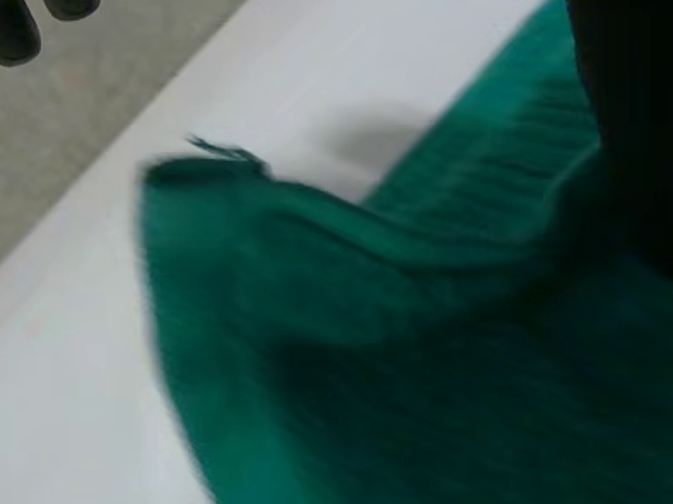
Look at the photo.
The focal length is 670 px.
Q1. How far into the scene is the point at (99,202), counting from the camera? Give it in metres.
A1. about 0.434 meters

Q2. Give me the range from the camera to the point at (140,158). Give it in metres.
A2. about 0.438 meters

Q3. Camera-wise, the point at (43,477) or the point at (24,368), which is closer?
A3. the point at (43,477)

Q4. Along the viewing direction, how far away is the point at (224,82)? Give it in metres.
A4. about 0.417 meters

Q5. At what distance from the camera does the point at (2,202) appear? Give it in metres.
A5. about 0.517 meters

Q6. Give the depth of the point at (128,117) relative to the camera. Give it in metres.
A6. about 0.532 meters

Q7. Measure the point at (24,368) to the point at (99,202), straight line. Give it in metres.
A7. about 0.141 meters

